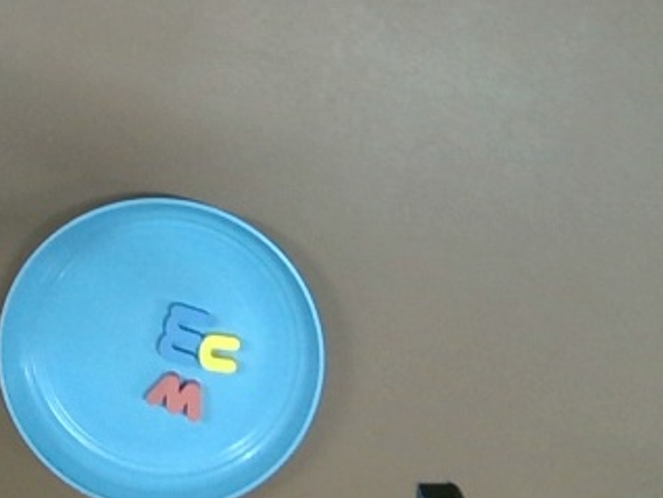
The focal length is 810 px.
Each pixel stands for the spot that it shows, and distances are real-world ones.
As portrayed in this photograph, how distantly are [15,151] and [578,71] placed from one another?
342 mm

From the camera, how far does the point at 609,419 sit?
1.756 feet

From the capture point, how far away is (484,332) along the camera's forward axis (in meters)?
0.518

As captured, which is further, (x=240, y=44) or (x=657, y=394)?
(x=657, y=394)

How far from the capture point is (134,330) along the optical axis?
49.4cm

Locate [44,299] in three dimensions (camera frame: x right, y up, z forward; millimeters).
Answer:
(-175, -31, 479)

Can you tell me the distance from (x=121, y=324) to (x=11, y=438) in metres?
0.109

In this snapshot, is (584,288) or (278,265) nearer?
(278,265)

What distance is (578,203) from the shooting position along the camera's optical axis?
50.8 centimetres

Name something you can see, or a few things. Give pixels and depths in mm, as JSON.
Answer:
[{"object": "blue plate", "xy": [74, 367], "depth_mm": 493}, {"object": "blue letter", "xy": [178, 342], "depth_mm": 496}]

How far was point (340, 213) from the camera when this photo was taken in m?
0.497

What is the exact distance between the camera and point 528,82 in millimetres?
491

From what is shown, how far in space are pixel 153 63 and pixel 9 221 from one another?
133 millimetres

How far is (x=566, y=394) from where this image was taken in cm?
53.0

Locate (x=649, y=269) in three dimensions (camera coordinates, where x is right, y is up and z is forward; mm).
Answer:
(192, -12, 519)

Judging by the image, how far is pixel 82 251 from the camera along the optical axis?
1.567 ft

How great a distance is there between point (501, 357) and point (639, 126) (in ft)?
0.533
